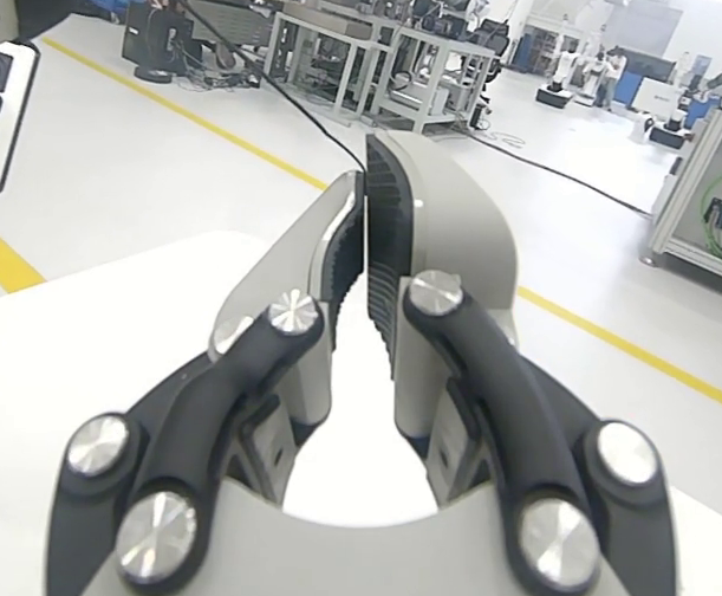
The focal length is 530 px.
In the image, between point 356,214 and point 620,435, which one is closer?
point 620,435

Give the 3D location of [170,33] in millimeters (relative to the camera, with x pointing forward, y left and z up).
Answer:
(3434, 1381, 1904)

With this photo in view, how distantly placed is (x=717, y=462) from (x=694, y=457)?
67mm

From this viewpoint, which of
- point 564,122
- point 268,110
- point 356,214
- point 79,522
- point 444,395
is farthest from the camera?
point 564,122

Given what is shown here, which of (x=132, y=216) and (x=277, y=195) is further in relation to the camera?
(x=277, y=195)

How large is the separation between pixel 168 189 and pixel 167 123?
35.04 inches

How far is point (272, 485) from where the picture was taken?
90 millimetres

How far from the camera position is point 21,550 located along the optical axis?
31.1 centimetres

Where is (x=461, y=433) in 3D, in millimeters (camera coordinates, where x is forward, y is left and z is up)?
(84, -15, -18)

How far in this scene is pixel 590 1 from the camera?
5141 millimetres

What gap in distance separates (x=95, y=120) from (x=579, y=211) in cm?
285.1

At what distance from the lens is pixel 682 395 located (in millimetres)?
1866

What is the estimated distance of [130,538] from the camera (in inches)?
2.43

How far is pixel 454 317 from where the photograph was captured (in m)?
0.087

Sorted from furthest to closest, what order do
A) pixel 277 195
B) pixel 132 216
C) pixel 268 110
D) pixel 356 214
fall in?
1. pixel 268 110
2. pixel 277 195
3. pixel 132 216
4. pixel 356 214

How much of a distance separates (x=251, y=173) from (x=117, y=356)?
227.6 cm

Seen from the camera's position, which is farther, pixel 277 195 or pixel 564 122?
pixel 564 122

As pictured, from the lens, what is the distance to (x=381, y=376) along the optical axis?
0.505 meters

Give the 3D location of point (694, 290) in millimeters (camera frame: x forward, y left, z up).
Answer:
(2636, -1628, 72)

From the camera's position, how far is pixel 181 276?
0.538 meters

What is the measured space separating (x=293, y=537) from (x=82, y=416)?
1.203ft

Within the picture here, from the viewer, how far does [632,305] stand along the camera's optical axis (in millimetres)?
2323

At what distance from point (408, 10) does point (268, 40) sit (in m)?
1.129
